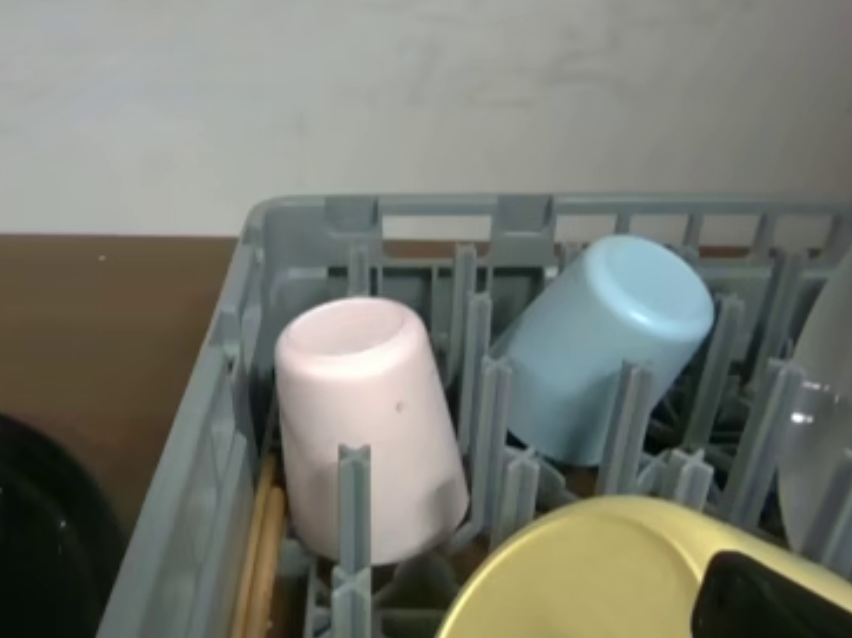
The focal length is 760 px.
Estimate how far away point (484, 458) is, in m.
0.310
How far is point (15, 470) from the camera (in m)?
0.373
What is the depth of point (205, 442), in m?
0.255
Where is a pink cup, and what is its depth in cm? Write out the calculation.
Pixel: (357, 371)
Opposite edges: (342, 302), (390, 562)
Apparent span = √((390 − 342)² + (562 − 302)²) = 264 px
True span ≈ 10.1 cm
Distance from the camera = focal length × true span / apparent span = 760 × 10.1 / 264 = 29.1 cm
